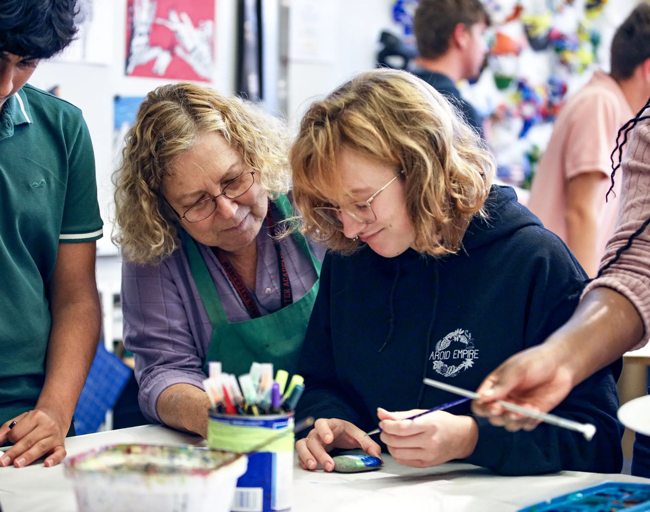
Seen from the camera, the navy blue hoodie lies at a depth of 1.53 metres.
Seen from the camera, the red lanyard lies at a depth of 1.82 metres.
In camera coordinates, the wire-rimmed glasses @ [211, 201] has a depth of 1.74 metres.
